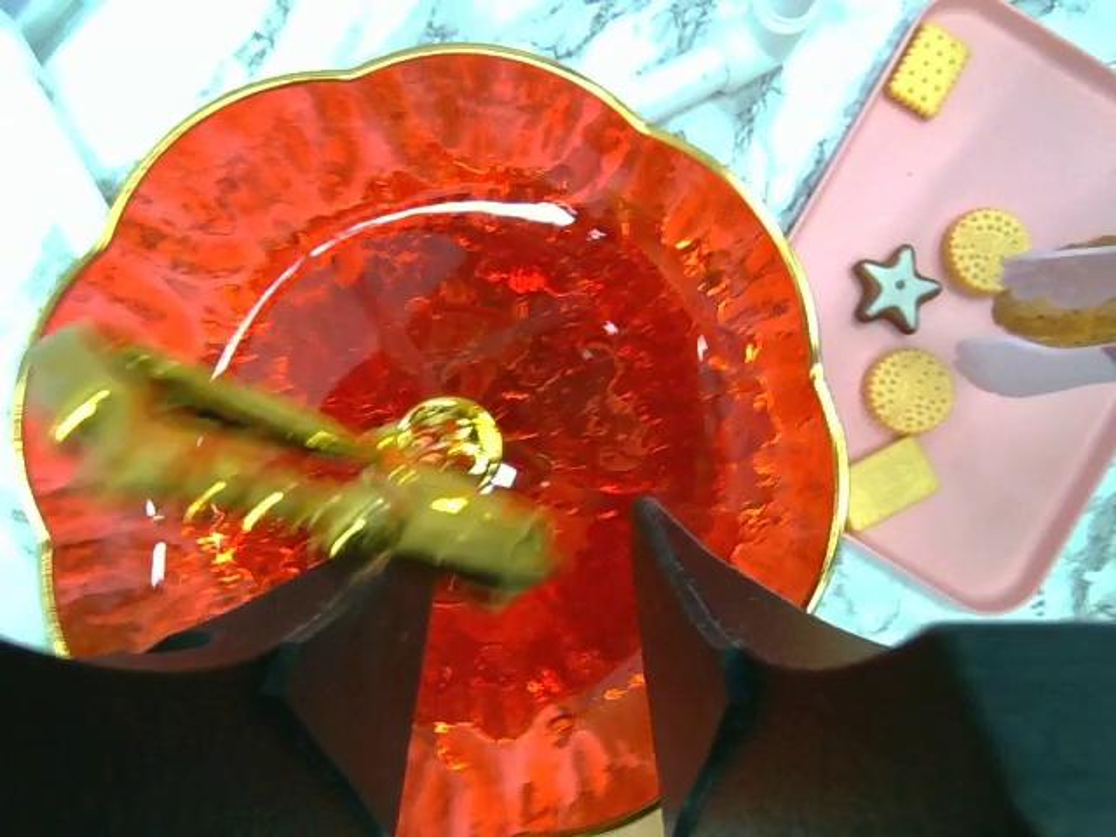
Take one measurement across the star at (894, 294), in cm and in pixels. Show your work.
Actual span ~ 4.5 cm
Edges: (867, 259), (917, 325)
Apparent span = sqrt((917 - 867)**2 + (325 - 259)**2) = 83 px
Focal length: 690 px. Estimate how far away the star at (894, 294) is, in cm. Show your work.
Depth = focal length * actual span / apparent span = 690 * 4.5 / 83 = 37.4 cm
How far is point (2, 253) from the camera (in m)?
0.367
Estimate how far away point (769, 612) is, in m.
0.085
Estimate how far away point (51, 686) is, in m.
0.042
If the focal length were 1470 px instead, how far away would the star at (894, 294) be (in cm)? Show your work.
Depth = focal length * actual span / apparent span = 1470 * 4.5 / 83 = 79.7 cm
